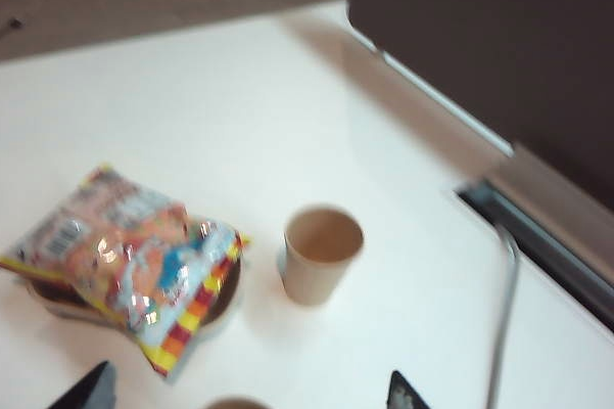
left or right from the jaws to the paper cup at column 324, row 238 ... Right.
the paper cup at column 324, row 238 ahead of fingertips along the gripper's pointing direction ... 312 mm.
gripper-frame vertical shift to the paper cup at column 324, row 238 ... Down by 196 mm.
